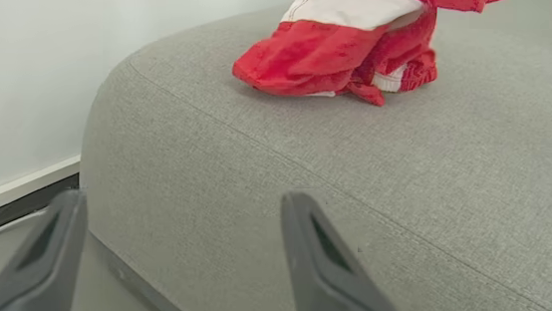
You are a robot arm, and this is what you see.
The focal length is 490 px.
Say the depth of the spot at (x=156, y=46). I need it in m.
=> 0.488 m
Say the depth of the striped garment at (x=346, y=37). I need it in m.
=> 0.373 m
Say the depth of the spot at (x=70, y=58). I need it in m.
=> 0.577 m
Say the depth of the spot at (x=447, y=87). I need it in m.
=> 0.482 m
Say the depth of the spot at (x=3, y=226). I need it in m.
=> 0.581 m
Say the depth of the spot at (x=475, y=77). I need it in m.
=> 0.510 m
